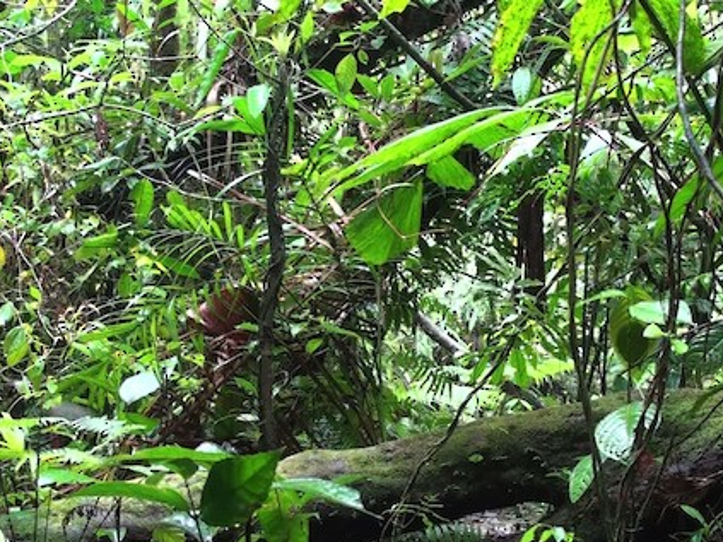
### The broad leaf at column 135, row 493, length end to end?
about 0.38 metres

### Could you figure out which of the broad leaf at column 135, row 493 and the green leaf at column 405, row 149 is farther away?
the broad leaf

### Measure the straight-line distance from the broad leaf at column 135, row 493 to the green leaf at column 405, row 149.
about 1.58 metres

